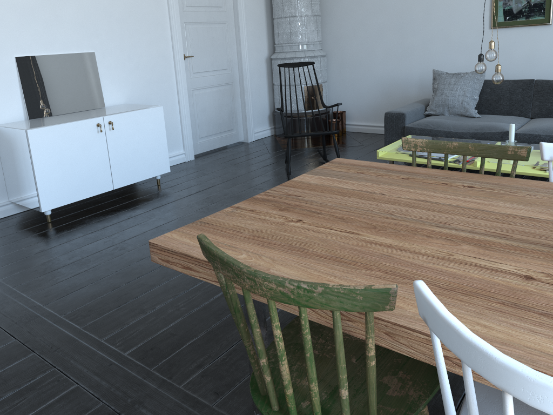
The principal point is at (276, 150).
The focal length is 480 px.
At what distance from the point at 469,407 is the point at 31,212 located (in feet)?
12.9

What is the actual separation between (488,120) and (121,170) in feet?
11.0

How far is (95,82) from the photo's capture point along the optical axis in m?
4.30

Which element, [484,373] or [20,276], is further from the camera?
[20,276]

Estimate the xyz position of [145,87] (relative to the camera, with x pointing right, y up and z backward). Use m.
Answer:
(-1.31, 0.63, -4.76)

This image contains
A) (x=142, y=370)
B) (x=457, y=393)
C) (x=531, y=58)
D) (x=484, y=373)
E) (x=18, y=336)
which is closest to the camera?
(x=484, y=373)

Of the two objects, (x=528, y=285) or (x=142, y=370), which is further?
(x=142, y=370)

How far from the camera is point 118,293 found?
8.16 feet

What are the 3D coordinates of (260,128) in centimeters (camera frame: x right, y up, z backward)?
(-21, 29, -624)

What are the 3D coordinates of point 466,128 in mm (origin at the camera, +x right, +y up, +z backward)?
(1710, 197, -4284)

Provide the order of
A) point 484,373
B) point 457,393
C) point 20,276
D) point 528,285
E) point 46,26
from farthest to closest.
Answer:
1. point 46,26
2. point 20,276
3. point 457,393
4. point 528,285
5. point 484,373

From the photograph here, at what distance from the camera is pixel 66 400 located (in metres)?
1.74

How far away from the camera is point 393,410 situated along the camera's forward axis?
1024mm

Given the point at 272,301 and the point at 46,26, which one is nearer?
the point at 272,301

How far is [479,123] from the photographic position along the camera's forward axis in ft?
14.2

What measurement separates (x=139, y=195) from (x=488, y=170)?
2.79 m

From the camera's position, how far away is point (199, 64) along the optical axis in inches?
211

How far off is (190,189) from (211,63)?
1.88 meters

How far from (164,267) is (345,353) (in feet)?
5.74

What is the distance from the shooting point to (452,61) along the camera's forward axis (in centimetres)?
532

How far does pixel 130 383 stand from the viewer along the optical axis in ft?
5.90

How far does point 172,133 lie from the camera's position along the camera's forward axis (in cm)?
508

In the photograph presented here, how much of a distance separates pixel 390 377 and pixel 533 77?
4.60 metres
